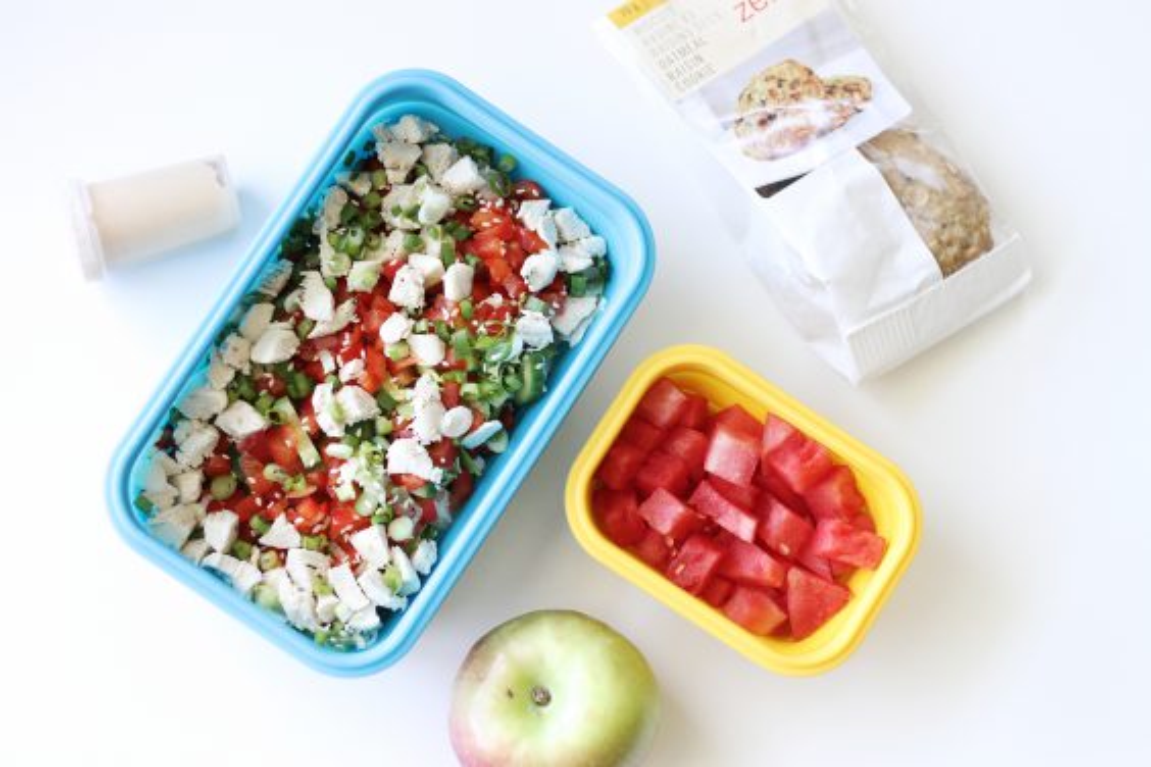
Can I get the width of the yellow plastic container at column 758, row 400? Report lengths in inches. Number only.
3.5
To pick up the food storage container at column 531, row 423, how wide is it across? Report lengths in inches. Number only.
5.1
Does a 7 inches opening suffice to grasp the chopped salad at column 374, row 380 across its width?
Yes
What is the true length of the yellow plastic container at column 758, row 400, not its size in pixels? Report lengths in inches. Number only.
4.9
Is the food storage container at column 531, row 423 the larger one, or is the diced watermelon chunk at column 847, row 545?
food storage container
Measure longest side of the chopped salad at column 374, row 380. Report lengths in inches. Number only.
7.5
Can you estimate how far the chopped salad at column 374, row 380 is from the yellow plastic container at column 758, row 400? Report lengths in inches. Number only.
5.7
